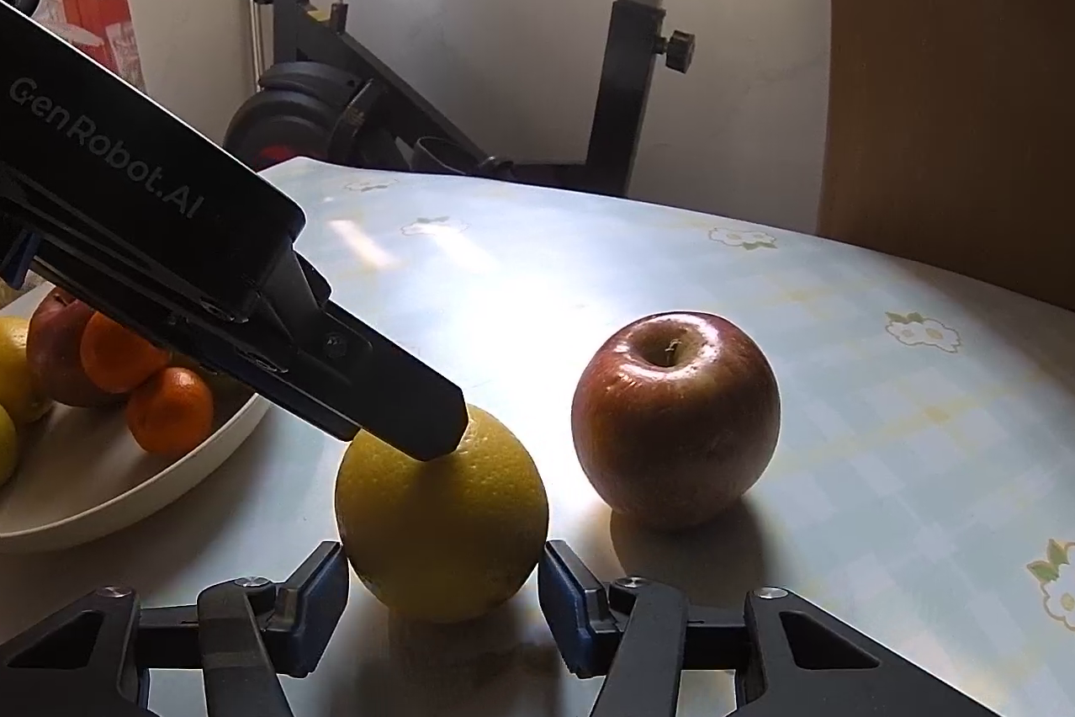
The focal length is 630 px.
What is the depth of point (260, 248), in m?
0.082
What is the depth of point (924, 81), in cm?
27.1
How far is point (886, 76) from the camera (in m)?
0.286
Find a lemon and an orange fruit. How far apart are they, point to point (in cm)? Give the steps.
Lemon: at (446, 536), depth: about 12.1 cm
Orange fruit: at (170, 411), depth: about 21.7 cm
Offset across the image: about 10.5 cm
Depth offset = 21.7 - 12.1 = 9.6 cm
Total distance = sqrt(offset across the image^2 + depth offset^2) = sqrt(10.5^2 + 9.6^2) = 14.2 cm
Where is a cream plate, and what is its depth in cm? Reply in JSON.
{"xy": [82, 483], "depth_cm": 22.9}
